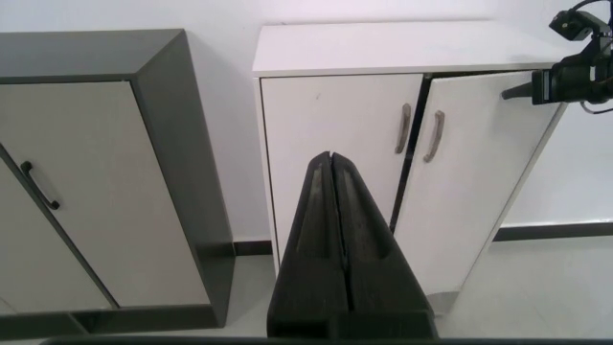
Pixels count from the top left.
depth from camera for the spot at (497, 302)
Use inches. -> 40.3 inches
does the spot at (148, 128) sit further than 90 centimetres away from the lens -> no
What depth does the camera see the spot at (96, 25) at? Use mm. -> 664 millimetres
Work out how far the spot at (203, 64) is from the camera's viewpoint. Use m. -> 0.725 metres
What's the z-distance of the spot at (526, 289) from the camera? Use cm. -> 105.5 centimetres
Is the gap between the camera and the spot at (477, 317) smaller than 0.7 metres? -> no
